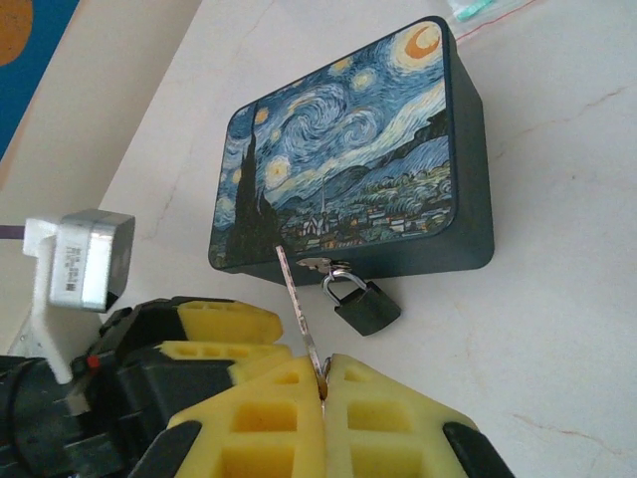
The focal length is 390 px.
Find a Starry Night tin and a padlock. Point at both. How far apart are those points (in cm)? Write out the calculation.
Starry Night tin: pixel (354, 166), depth ≈ 21.2 cm
Padlock: pixel (368, 309), depth ≈ 24.0 cm
Offset across the image ≈ 8.3 cm
Depth offset = 24.0 − 21.2 = 2.8 cm
Distance = √(offset across the image² + depth offset²) = √(8.3² + 2.8²) = 8.8 cm
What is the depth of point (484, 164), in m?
0.231
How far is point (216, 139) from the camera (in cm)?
45.5
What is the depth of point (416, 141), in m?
0.193
